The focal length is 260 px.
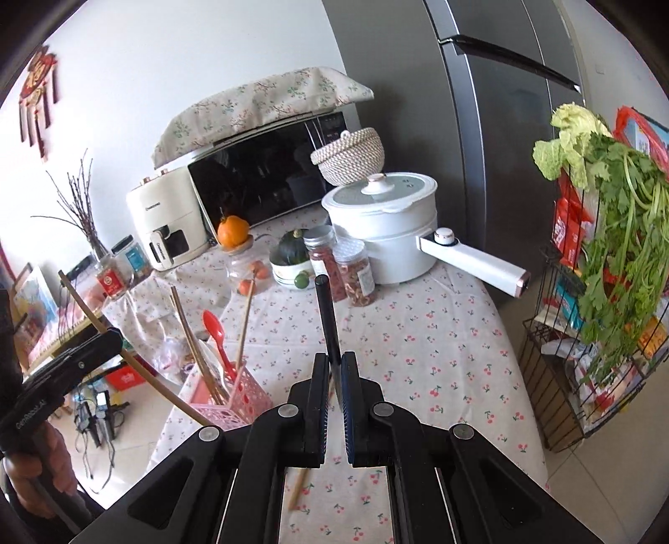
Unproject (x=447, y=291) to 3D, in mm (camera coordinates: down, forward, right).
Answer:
(-5, 460, 211)

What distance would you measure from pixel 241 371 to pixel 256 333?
206 mm

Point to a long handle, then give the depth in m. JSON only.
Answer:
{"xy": [481, 266], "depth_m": 0.343}

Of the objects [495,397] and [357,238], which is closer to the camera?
[495,397]

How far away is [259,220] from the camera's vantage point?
2.214ft

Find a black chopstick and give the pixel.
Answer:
(327,318)

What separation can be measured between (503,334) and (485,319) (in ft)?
0.14

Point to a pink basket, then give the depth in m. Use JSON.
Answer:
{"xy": [241, 403], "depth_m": 0.287}

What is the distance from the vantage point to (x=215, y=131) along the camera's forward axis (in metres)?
0.48

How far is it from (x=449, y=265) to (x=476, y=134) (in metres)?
0.31

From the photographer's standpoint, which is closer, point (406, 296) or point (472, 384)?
point (472, 384)

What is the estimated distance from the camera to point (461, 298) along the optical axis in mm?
437

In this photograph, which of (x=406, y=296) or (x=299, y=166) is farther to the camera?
(x=299, y=166)

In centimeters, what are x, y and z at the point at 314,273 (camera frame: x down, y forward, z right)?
(-4.4, 53.4, -4.7)

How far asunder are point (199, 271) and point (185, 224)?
15.3 centimetres

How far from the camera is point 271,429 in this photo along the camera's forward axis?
6.9cm

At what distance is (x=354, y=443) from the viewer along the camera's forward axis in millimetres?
67

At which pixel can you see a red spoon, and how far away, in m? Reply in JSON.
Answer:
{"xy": [214, 331], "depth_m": 0.298}

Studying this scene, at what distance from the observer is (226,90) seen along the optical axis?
0.45 meters

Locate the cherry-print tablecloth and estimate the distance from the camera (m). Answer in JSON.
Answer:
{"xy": [418, 342], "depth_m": 0.393}

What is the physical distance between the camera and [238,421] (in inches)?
11.24

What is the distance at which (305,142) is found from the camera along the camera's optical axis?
0.60 metres
